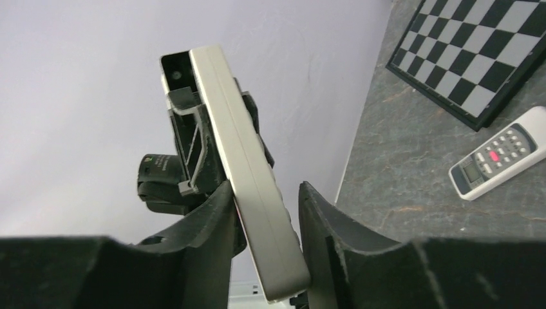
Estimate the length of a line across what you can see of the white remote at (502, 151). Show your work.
Physical size ≈ 5.2 cm
Edges: (492, 137), (517, 173)
Size in the image = √((517 - 492)² + (173 - 137)²) = 44 px
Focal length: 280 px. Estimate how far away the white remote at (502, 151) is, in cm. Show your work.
Distance from the camera = focal length × physical size / size in the image = 280 × 5.2 / 44 = 33.1 cm
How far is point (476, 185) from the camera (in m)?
0.355
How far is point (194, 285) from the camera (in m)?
0.063
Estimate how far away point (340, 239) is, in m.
0.073
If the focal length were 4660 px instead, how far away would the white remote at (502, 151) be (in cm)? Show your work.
Distance from the camera = focal length × physical size / size in the image = 4660 × 5.2 / 44 = 550.7 cm
